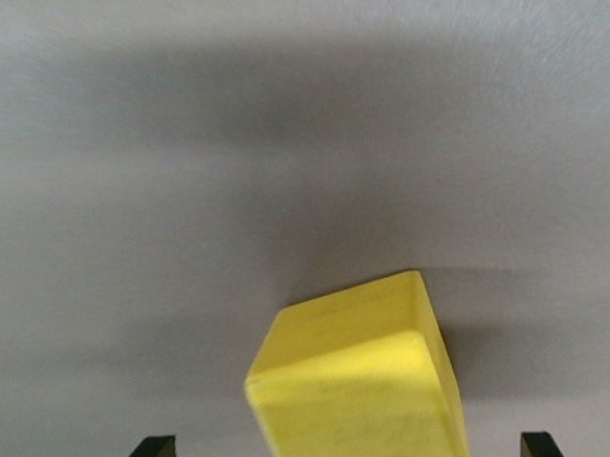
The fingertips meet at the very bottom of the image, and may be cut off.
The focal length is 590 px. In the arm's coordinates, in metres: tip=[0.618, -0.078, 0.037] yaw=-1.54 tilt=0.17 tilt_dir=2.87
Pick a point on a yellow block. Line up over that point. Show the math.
Yellow block: at (362, 418)
Spot straight below the gripper: (349, 444)
Gap right in the picture ≈ 0.004 m
Gap up in the picture ≈ 0.013 m
Picture right, in the arm's axes = (cos(yaw), sin(yaw)) = (cos(-1.54), sin(-1.54)) = (0.031, -1.000)
Picture up, in the arm's axes = (-sin(yaw), cos(yaw)) = (1.000, 0.031)
Move = gap right × picture right + gap up × picture up = 0.004 × (0.031, -1.000) + 0.013 × (1.000, 0.031) = (0.013, -0.004) m
Goal = tip + move = (0.618, -0.078) + (0.013, -0.004) = (0.631, -0.082) m
Length of the move = √(0.013² + (-0.004)²) = 0.014 m
Lined up before moving (within 0.02 m)? 0.014 < 0.02, so yes
